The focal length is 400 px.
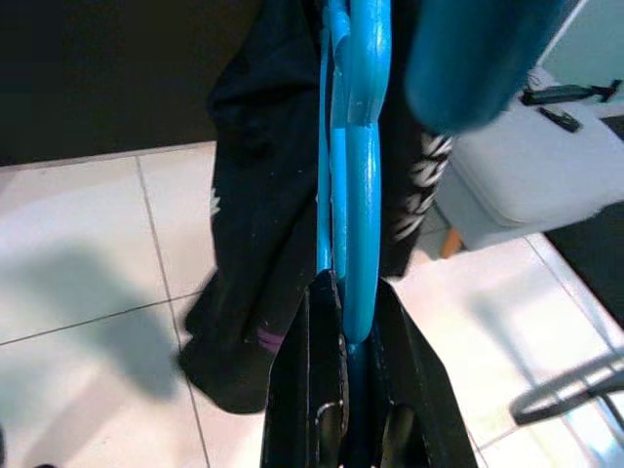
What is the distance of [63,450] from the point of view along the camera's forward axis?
2.352 feet

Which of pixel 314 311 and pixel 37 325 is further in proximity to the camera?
pixel 37 325

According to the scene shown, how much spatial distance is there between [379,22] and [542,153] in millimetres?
1000

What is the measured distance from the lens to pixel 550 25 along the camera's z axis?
64 millimetres

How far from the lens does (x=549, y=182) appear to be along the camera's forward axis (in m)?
0.851

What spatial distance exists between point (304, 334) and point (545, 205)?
2.970 feet

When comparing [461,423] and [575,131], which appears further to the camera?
[575,131]

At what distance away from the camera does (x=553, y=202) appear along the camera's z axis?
833 millimetres

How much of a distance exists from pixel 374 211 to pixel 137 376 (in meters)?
0.880

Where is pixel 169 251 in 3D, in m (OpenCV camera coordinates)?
(-0.351, 0.057, 0.975)

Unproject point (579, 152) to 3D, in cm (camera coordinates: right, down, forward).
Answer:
(64.2, -18.0, 94.0)

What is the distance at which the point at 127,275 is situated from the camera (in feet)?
3.018

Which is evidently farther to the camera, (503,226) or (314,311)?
(503,226)

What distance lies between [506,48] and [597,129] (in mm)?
1209

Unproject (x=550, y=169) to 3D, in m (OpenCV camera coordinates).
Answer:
(0.535, -0.131, 0.878)

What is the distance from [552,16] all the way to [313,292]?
2.48 inches

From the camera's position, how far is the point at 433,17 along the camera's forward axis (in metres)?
0.077

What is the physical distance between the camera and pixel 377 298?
81 mm

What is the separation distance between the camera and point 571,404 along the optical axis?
800 millimetres

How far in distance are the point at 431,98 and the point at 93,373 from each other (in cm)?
90.9

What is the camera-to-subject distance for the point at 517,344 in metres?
0.980
